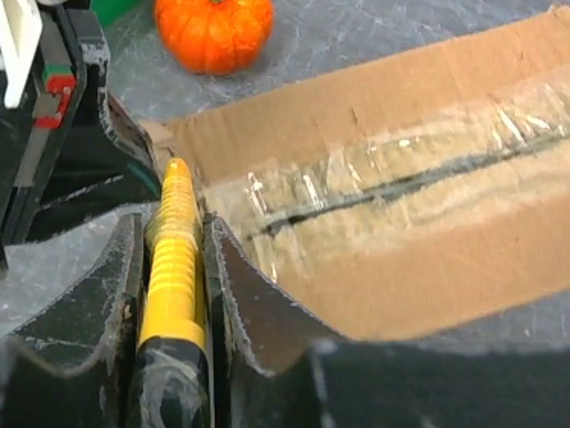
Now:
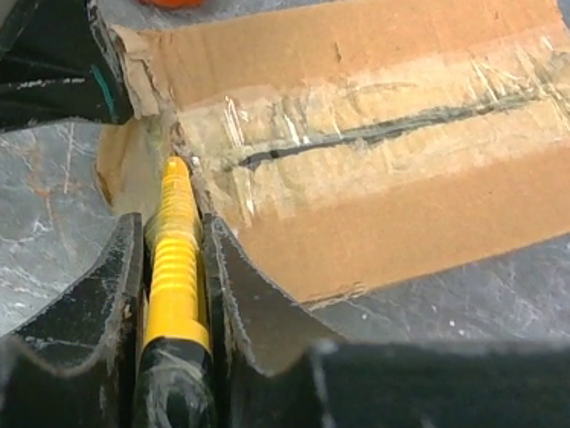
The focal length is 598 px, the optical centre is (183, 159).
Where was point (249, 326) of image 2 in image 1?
on the gripper
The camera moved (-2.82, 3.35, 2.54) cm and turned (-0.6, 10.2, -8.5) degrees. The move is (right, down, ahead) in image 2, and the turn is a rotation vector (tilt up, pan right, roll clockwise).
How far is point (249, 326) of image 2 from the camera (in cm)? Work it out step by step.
Same point in image 1: it moves with the camera, so can't triangulate
Depth by eye ≈ 8.2 cm
